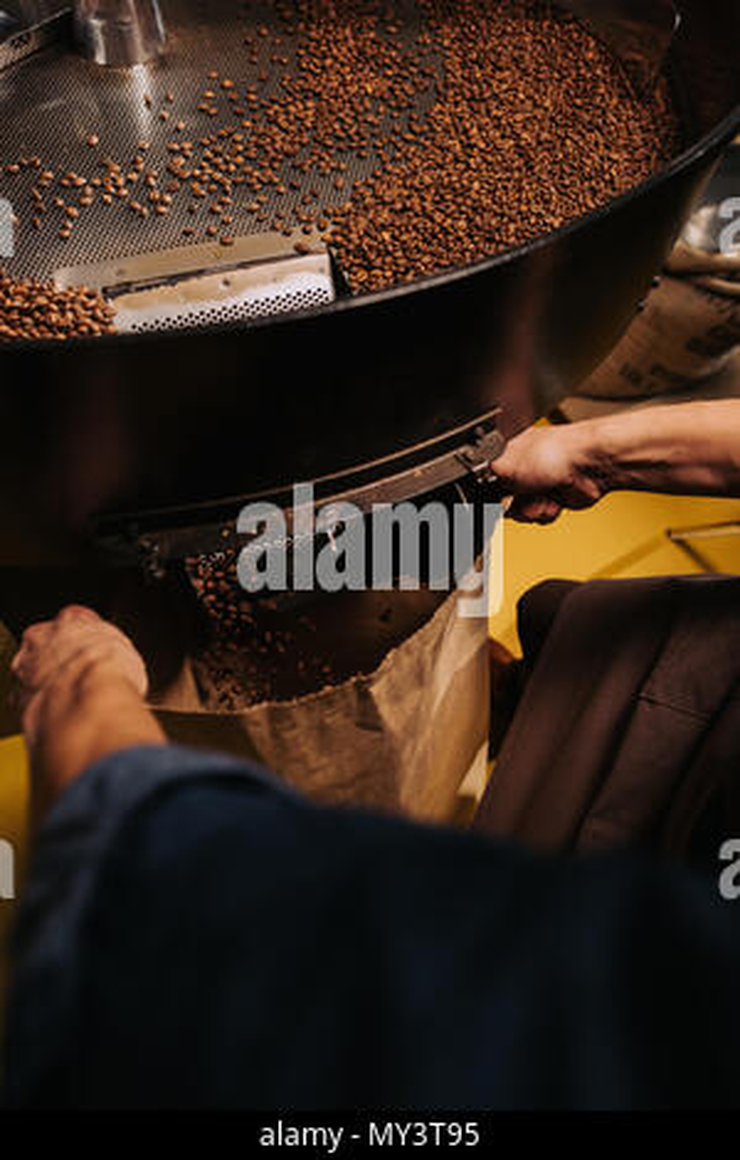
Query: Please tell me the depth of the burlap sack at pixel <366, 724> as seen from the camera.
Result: Somewhere near 124.1 cm.
